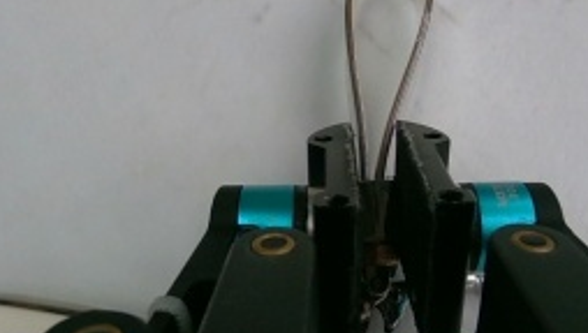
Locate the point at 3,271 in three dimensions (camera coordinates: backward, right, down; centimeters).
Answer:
(-10.9, -6.1, 2.2)

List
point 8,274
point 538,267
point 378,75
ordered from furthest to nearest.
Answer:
point 378,75
point 8,274
point 538,267

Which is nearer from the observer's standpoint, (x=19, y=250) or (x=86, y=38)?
(x=19, y=250)

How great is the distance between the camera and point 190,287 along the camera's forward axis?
0.072 metres

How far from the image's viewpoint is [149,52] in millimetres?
138

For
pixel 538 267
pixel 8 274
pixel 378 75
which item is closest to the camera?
pixel 538 267

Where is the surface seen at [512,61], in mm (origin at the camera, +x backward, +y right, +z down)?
(-131, 58, -28)

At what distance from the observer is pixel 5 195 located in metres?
0.118

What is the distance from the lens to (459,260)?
2.87 inches

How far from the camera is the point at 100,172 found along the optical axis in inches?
4.72

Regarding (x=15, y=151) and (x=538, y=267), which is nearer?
(x=538, y=267)

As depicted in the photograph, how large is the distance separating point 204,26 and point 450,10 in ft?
0.223

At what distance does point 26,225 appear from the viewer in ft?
0.375

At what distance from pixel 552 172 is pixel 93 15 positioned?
0.128 metres

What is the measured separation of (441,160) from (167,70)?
0.263ft

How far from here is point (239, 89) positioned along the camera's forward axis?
13.0 cm

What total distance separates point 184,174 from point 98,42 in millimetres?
49

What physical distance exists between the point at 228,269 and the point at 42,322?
0.194 ft

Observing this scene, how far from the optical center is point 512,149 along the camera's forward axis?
11.8 cm

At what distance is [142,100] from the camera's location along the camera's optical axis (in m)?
0.130

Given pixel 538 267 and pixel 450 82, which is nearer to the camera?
pixel 538 267

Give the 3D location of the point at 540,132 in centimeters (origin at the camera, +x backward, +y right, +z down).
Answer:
(-12.0, 6.1, -0.8)

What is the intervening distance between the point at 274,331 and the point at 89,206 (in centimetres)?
7.6
